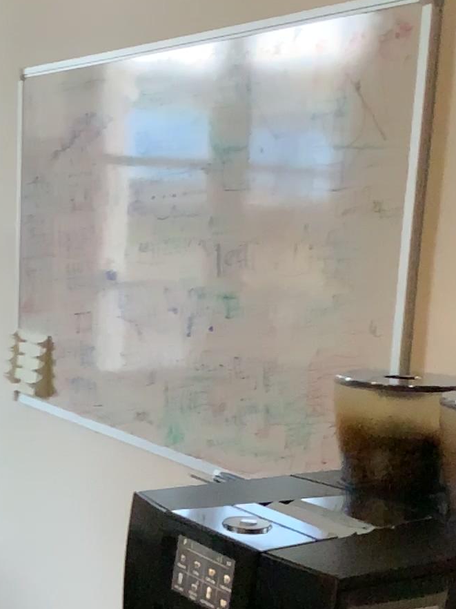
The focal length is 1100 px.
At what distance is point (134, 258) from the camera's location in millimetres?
1985

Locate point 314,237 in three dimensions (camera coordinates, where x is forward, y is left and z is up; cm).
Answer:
(156, -12, 9)

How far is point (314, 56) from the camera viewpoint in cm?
156

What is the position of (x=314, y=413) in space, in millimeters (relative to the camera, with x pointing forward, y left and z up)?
(1557, -123, -155)

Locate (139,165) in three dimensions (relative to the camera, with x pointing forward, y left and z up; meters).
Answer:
(1.97, 0.16, 0.24)

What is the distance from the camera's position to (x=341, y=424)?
121cm

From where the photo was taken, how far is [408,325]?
1.43 meters

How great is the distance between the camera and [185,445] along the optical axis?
1833mm

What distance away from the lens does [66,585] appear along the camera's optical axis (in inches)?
87.1

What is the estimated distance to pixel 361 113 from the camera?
1494mm

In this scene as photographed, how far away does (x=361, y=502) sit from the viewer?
3.96 feet

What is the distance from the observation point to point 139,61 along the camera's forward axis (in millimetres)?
1968
